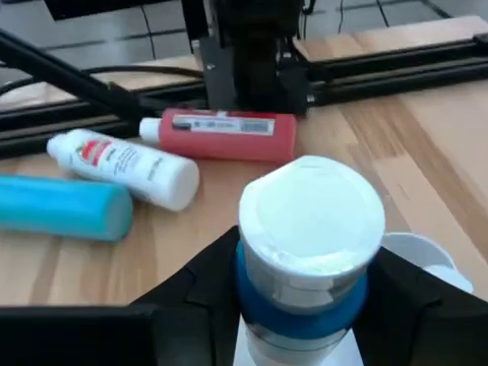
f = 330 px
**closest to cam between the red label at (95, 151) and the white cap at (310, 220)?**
white cap

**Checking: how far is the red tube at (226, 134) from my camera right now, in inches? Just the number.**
12.8

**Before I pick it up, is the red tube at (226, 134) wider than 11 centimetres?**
no

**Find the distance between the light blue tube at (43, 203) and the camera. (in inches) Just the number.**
10.9

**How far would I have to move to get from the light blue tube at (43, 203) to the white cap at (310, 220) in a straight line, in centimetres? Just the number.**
28.7

